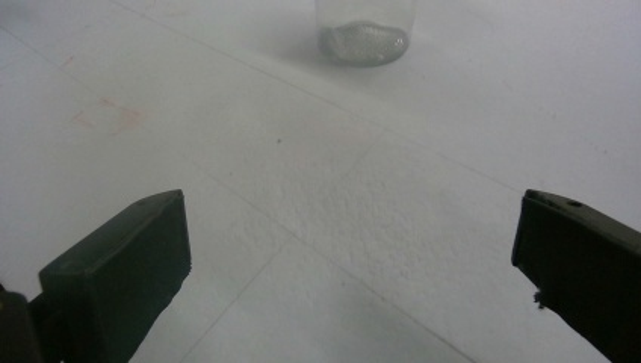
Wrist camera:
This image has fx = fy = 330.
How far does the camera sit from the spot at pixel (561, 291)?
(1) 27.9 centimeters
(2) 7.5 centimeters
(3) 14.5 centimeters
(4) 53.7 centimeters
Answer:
2
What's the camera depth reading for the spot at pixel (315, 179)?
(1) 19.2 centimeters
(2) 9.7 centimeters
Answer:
1
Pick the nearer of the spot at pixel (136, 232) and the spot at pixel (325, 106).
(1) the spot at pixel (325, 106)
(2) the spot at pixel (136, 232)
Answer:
2
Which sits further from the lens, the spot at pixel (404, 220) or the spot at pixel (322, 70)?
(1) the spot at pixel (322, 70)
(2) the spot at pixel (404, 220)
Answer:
1
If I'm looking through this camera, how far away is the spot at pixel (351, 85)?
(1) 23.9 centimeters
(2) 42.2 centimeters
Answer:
1
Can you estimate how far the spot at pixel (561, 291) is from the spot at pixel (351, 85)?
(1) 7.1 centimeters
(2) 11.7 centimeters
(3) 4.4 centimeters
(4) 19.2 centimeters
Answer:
4
